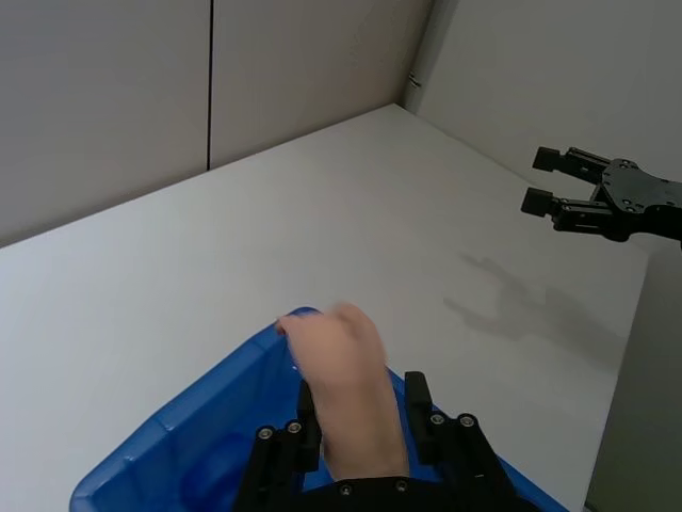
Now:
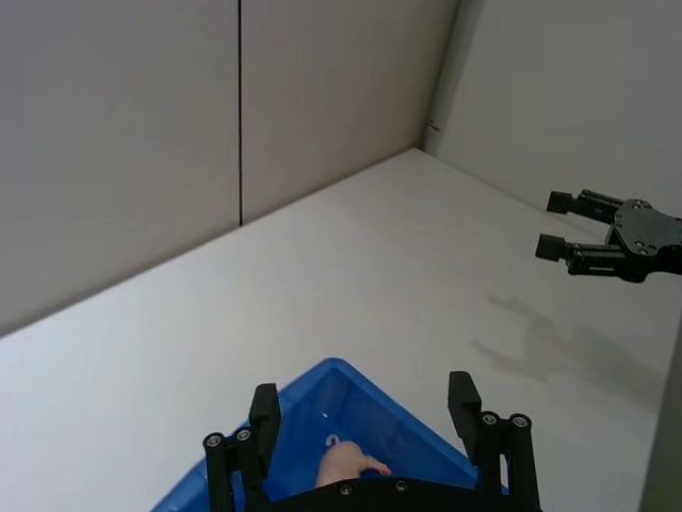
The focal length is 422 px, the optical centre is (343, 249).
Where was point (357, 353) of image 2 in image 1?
[329, 306]
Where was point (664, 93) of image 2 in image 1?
[650, 59]
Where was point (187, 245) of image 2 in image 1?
[148, 187]
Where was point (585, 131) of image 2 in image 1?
[568, 95]
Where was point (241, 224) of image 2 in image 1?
[209, 168]
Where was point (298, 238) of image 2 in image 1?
[270, 186]
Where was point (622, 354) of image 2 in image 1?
[588, 317]
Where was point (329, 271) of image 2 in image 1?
[302, 222]
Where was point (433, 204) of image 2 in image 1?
[410, 161]
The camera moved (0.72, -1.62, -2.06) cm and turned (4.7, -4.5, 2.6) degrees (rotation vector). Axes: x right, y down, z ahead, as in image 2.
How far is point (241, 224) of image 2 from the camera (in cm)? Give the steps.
Match in image 1: (209, 168)
Lens distortion: small
With the camera's turn undone = (209, 168) rotated by (-4.7, 4.5, -2.6) degrees = (243, 210)
Disparity in y = 210 - 224 = -14 px
Pixels from centre = 210 - 249 = -39 px
Depth = (focal length * move down - pixels from centre * move ahead) / disparity = (422 * (-1.62) - (-39) * (-2.06)) / (-14) = (-683.64 - 80.34) / (-14) = -763.98 / (-14) = 54.6 cm
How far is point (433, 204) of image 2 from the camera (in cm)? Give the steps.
Match in image 1: (410, 161)
Lens distortion: small
With the camera's turn undone = (410, 161) rotated by (-4.7, 4.5, -2.6) degrees = (440, 192)
Disparity in y = 192 - 204 = -12 px
Pixels from centre = 192 - 249 = -57 px
Depth = (focal length * move down - pixels from centre * move ahead) / disparity = (422 * (-1.62) - (-57) * (-2.06)) / (-12) = (-683.64 - 117.42) / (-12) = -801.06 / (-12) = 66.8 cm
